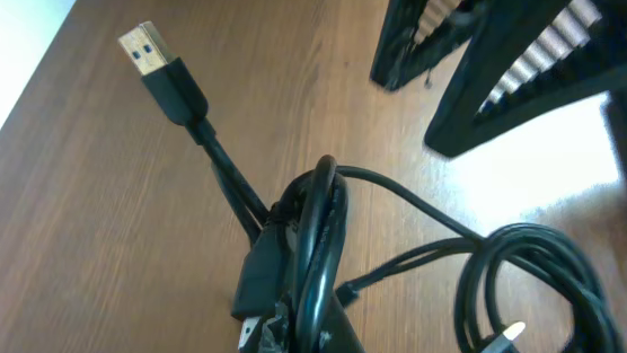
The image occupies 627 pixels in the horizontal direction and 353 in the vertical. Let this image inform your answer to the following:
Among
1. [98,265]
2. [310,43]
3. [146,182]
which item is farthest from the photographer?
[310,43]

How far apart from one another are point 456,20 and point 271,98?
0.317 m

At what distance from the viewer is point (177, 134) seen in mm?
440

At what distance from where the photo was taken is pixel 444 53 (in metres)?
0.159

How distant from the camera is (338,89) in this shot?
0.438 metres

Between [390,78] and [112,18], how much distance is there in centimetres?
57.2

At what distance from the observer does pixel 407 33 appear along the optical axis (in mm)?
147

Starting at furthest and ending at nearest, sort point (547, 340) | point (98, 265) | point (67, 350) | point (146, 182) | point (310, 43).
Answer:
point (310, 43), point (146, 182), point (98, 265), point (67, 350), point (547, 340)

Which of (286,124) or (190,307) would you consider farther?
(286,124)

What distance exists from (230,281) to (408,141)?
0.760 ft

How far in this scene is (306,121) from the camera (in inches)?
16.65

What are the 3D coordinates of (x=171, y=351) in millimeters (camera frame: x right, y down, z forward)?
(-127, 157, 327)

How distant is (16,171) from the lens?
0.448 metres

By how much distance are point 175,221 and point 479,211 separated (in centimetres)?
30.7

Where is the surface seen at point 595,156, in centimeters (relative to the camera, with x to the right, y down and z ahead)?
(27.9, -2.0, 35.9)

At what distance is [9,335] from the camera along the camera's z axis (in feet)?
1.161

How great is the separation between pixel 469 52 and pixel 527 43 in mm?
14

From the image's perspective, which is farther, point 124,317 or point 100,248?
point 100,248

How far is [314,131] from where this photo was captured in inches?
16.33

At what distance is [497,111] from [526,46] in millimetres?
25

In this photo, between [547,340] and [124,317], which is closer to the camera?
[547,340]

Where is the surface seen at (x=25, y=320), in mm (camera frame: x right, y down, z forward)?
(-286, 143, 358)

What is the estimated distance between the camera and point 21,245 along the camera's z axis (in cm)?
39.9
